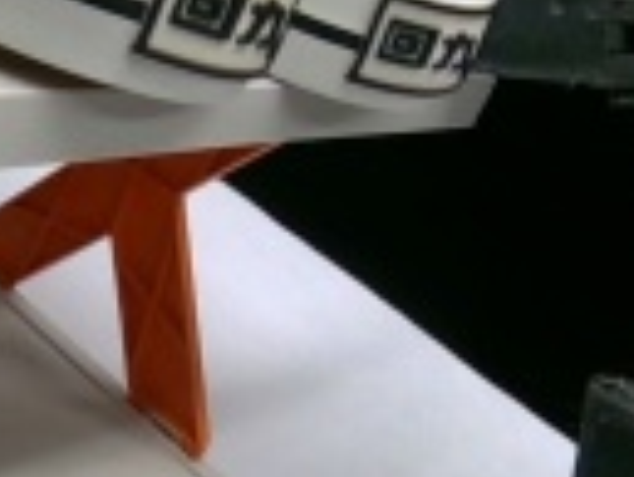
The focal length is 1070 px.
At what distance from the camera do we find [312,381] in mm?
499

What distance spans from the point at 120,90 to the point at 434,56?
7.4 cm

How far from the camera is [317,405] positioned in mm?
483

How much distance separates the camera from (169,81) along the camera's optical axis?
0.161 m

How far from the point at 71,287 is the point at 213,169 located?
136mm

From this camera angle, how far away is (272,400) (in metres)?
0.468

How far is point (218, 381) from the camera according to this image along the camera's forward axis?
0.460 metres

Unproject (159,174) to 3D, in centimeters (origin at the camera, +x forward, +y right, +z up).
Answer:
(37.6, -5.6, 2.2)

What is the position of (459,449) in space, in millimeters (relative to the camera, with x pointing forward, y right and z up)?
(509, 64, -99)

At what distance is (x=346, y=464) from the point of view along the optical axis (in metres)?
0.451

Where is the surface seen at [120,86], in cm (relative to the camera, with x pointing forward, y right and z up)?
(15.8, -2.9, 2.2)

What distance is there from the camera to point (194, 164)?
0.368m

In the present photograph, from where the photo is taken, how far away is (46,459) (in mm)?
342

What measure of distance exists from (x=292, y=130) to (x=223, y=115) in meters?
0.028

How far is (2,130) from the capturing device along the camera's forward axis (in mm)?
151
